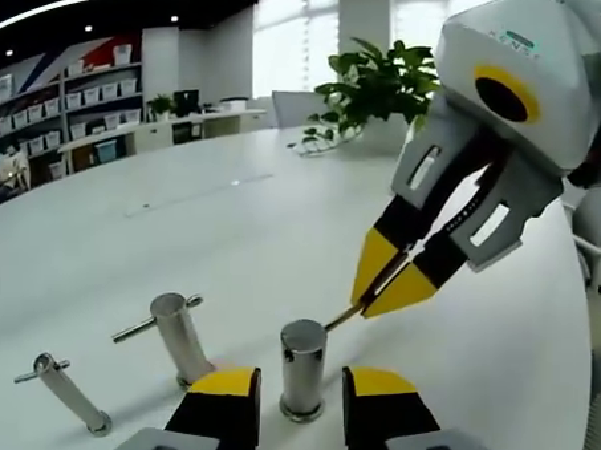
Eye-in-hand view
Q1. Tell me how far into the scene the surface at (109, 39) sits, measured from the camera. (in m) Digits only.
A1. 3.143

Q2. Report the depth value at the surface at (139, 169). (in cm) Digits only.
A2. 67.1

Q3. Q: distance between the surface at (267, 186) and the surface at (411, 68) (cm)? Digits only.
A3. 57.7

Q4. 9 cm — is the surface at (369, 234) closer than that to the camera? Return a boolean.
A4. false

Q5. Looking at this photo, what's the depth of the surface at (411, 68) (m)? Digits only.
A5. 0.683

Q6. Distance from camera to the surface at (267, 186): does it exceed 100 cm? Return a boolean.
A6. false

